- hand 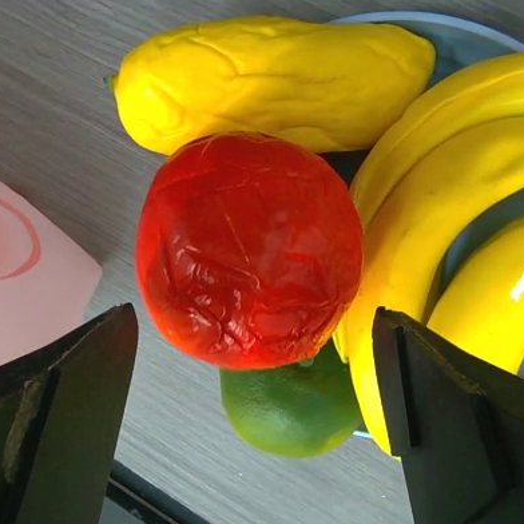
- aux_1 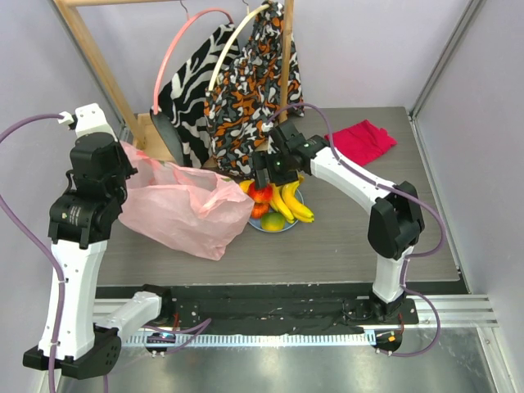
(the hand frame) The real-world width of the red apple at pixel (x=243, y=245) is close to 2.7 inches.
